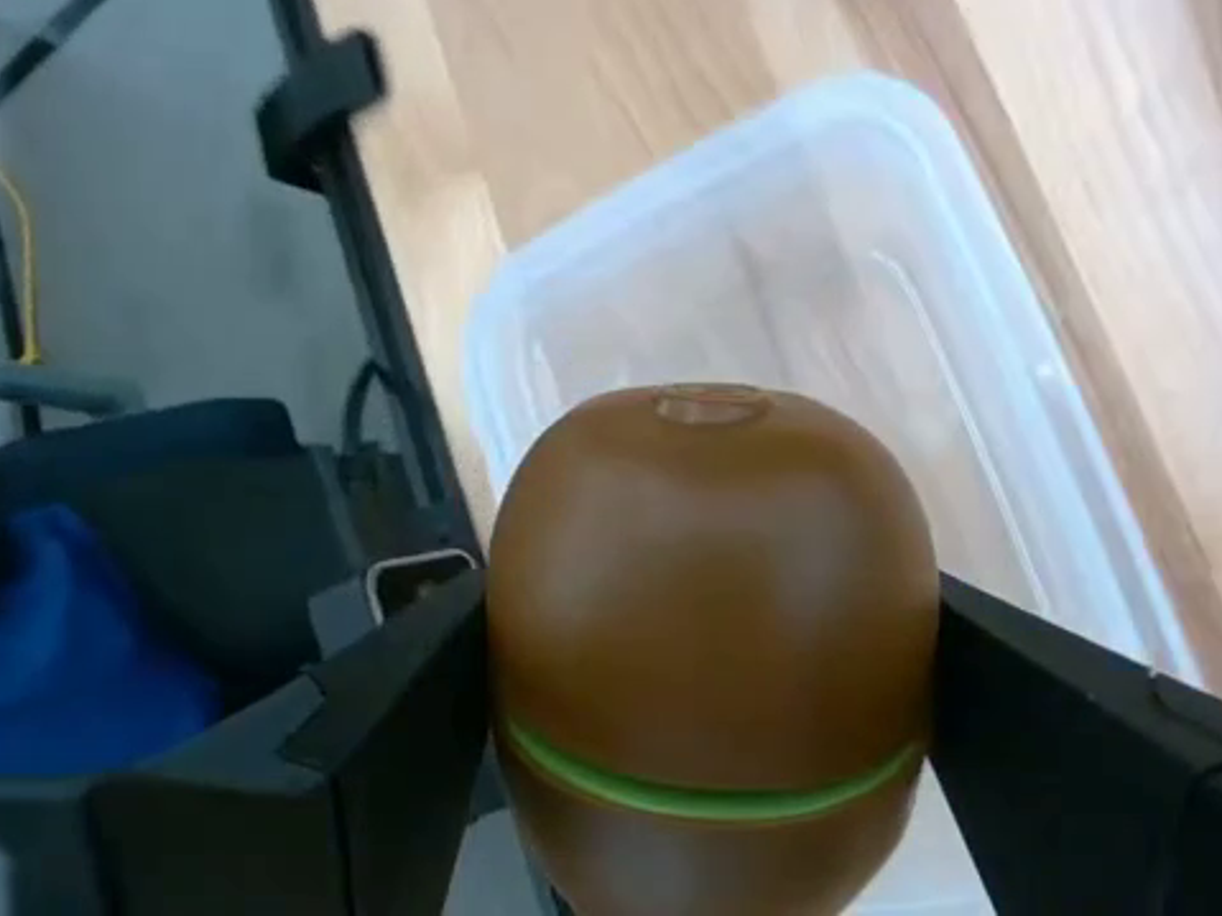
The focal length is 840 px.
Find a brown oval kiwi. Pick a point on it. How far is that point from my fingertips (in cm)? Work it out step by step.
Where the fingertips would meet: at (701, 605), depth ≈ 10.9 cm
Brown oval kiwi: at (713, 611), depth ≈ 8.0 cm
Forward = object depth - fingertip depth = 8.0 - 10.9 = -2.9 cm
Right of the fingertips ≈ -0.2 cm
Down from the fingertips ≈ -0.4 cm
Distance = sqrt(forward^2 + right^2 + down^2) = sqrt((-2.9)^2 + (-0.2)^2 + (-0.4)^2) = 2.9 cm
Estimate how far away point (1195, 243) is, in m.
0.181
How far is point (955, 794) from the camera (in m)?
0.092
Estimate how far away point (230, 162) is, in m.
1.538
